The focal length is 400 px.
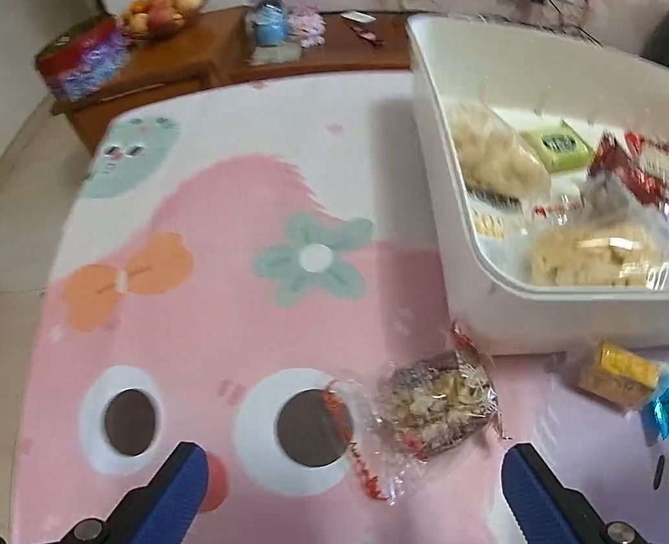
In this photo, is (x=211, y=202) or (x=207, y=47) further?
(x=207, y=47)

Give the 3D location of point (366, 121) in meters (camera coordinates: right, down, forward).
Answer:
(0.026, -0.128, 0.321)

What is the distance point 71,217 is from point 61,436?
193 millimetres

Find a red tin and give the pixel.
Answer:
[83,58]

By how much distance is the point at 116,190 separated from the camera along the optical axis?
30.8cm

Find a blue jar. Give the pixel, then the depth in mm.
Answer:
(272, 19), 960 mm

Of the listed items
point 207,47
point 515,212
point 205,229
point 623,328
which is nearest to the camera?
point 623,328

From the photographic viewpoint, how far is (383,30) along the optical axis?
1.045 m

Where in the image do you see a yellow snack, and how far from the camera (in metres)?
(617, 371), 0.164 metres

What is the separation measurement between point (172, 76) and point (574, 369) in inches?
38.48

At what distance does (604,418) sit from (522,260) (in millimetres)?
105

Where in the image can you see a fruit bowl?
(161, 13)

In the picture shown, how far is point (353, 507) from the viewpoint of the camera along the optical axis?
6.72 inches

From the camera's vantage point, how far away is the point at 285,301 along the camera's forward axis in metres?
0.235

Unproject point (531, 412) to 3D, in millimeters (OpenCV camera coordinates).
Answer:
(107, 73, 188)

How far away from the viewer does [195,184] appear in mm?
298

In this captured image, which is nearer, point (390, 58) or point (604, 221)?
point (604, 221)

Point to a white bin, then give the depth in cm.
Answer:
[483,283], 14.4 cm

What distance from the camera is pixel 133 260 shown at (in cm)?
26.4

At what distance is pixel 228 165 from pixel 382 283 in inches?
6.32

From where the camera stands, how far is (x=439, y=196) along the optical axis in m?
0.220

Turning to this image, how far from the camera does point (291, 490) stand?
0.178 meters

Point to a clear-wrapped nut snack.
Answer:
(435, 400)
